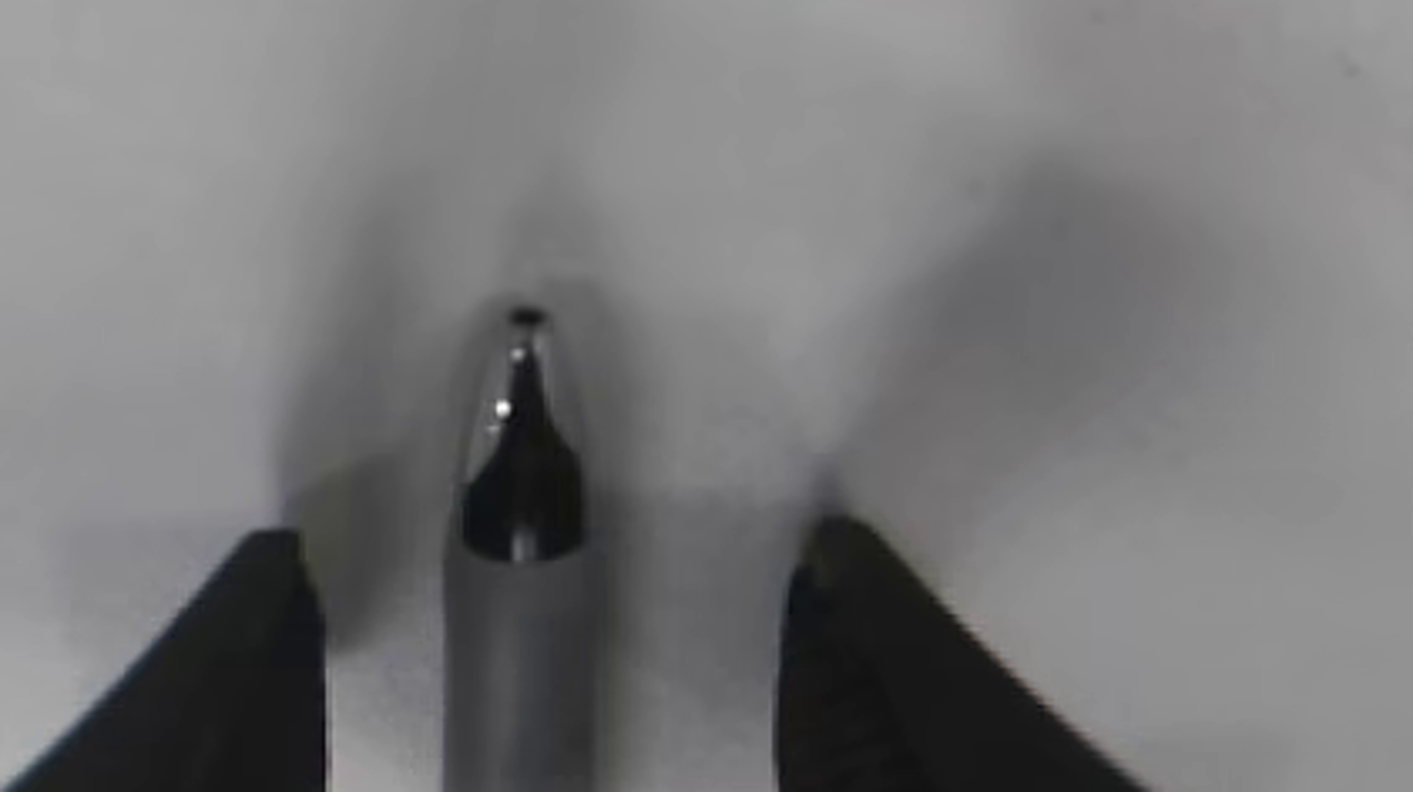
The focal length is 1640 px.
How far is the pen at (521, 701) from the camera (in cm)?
12.3
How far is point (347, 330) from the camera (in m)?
0.11
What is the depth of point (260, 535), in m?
0.12
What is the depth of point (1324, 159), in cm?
10.4
